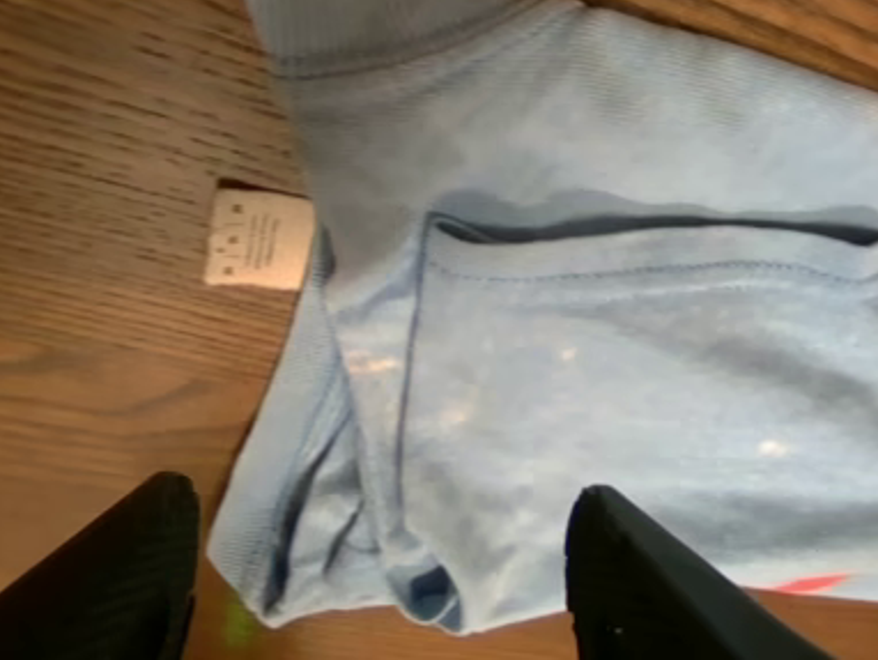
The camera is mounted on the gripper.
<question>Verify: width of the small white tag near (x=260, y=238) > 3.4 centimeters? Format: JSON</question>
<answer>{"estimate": false}</answer>
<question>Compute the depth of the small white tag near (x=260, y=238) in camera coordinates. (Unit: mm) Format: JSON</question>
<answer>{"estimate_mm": 170}</answer>
